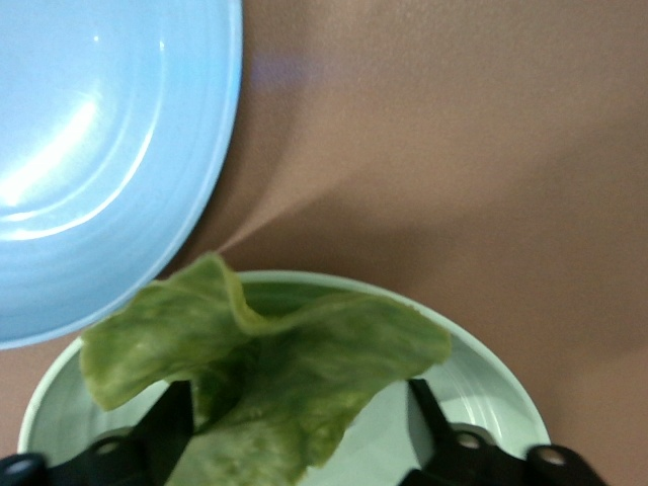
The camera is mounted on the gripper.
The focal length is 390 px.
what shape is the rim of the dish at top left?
Its visible rim is a smooth curve, like part of a circle.

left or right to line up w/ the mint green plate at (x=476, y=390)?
right

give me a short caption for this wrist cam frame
A gripper's black fingers near a piece of lettuce over a pale green plate, with a blue plate beside it.

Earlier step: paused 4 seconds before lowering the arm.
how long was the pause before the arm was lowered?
4 seconds

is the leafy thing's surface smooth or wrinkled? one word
Wrinkled

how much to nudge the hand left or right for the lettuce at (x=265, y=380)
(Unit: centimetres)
left by 0.9

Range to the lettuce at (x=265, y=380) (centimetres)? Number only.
12.7

